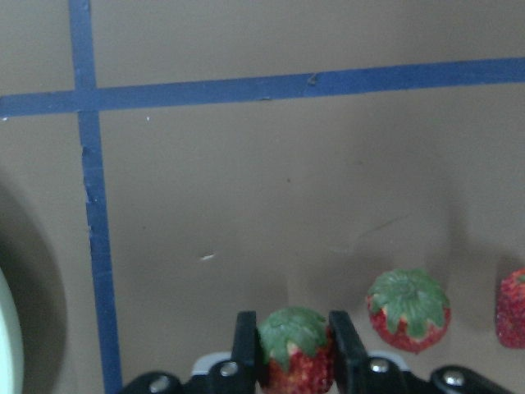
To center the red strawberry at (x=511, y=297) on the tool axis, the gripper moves 84 mm right and 21 mm up.
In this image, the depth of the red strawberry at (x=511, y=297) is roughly 146 mm.
